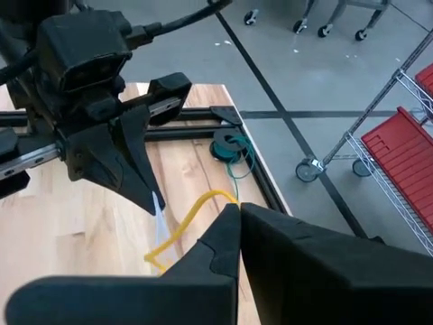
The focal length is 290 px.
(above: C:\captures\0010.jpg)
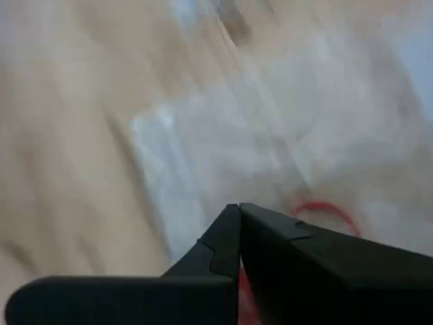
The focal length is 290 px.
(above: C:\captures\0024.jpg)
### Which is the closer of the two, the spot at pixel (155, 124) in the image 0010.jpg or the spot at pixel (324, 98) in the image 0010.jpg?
the spot at pixel (155, 124) in the image 0010.jpg

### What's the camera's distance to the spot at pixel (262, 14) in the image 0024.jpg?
0.13 metres

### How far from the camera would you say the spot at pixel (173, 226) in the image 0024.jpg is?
0.13 metres

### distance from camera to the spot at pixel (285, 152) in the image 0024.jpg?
0.12 metres

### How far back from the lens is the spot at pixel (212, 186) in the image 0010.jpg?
0.55 metres

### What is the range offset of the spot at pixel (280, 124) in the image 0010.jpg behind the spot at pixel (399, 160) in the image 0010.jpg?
0.77 metres

